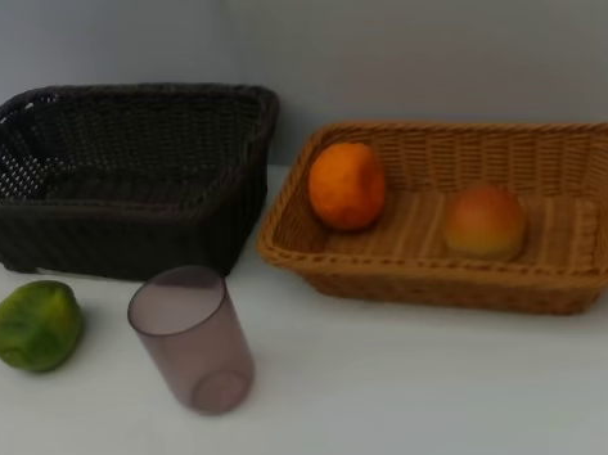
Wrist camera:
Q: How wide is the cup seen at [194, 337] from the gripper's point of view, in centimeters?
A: 6.4 centimeters
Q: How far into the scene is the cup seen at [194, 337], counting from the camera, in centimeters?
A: 51.7 centimeters
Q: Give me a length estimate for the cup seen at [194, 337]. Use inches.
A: 4.5 inches
